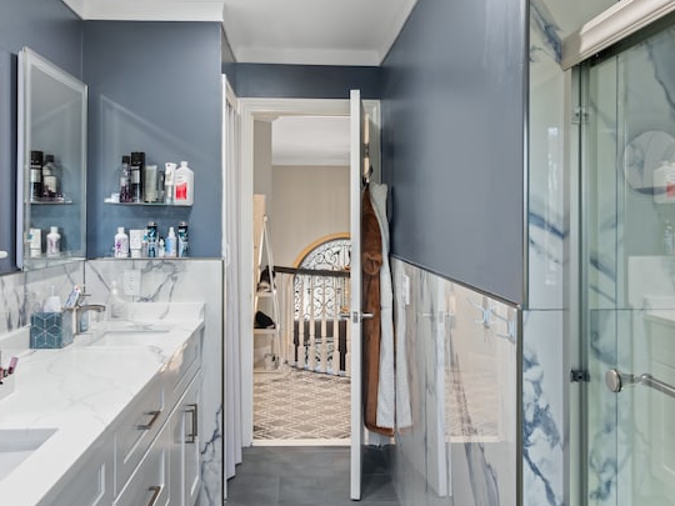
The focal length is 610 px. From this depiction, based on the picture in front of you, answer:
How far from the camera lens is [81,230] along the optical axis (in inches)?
115

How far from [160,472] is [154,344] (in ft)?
1.67

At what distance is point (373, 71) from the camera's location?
12.6 ft

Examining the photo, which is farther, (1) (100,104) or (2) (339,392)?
(2) (339,392)

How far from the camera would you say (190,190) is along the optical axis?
9.75ft

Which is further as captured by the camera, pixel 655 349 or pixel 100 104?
pixel 100 104

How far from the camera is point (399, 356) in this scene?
10.4 ft

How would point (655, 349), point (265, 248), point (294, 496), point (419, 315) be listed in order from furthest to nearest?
point (265, 248) > point (294, 496) > point (419, 315) > point (655, 349)

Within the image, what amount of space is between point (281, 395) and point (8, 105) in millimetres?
3345

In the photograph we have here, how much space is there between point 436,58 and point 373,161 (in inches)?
57.8

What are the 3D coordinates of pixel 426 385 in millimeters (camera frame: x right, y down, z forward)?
(371, 551, 2567)

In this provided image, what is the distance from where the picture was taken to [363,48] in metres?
3.74

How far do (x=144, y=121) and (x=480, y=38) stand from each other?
1815mm

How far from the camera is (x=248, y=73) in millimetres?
3786

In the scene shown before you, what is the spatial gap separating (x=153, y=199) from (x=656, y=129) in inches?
89.2

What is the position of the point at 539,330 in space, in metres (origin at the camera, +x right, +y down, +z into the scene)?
(0.50, 0.19, 1.54)

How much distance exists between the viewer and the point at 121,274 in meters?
3.01

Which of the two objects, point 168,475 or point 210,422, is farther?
point 210,422

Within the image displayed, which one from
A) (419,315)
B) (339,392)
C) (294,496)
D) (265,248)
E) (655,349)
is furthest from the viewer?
(265,248)

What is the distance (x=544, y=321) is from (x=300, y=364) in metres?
4.48

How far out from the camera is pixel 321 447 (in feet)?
12.9

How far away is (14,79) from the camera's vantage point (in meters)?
2.29

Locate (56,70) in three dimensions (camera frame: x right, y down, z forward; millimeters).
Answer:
(-1202, -781, 2598)
